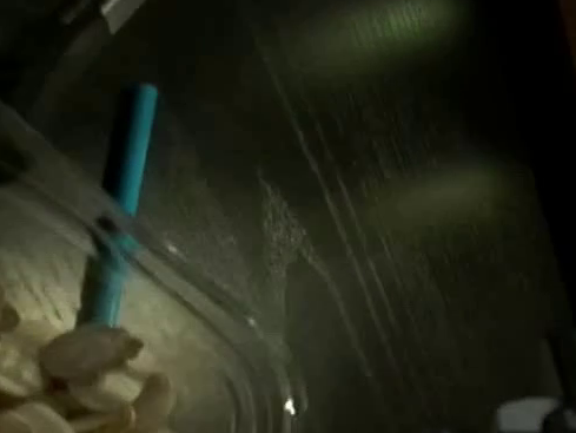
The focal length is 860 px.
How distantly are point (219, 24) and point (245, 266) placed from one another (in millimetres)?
87

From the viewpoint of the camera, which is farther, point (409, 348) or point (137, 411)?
point (409, 348)

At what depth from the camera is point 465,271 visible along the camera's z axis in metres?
0.45

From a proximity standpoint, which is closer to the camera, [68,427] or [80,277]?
[68,427]

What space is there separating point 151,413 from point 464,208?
261mm

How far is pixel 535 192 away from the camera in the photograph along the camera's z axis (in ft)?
1.72

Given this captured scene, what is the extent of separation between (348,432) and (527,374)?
0.18 metres

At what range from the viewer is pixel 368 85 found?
0.40 meters

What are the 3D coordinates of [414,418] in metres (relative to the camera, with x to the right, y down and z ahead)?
(0.058, 0.093, 0.390)

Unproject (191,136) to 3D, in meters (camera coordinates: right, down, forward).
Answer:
(-0.032, -0.027, 0.308)

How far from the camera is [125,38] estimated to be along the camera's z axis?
29.3 centimetres

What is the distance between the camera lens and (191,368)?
293mm

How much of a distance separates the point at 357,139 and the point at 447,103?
0.295 feet

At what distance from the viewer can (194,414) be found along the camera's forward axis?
292 millimetres

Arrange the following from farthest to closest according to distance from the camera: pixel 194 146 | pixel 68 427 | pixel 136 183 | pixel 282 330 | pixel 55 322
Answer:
1. pixel 282 330
2. pixel 194 146
3. pixel 136 183
4. pixel 55 322
5. pixel 68 427

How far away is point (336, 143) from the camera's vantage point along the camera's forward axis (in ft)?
1.22

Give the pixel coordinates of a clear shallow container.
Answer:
[250, 361]

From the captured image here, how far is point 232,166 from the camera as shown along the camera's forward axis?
1.054ft
